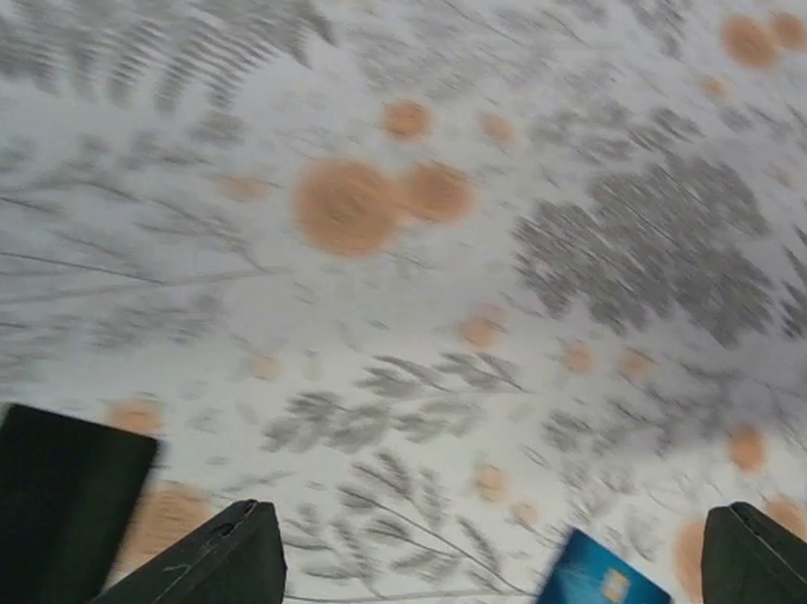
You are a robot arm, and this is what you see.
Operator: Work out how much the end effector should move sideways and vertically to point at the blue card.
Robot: right by 1.7 inches / down by 5.9 inches
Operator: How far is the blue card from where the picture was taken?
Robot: approximately 10.5 inches
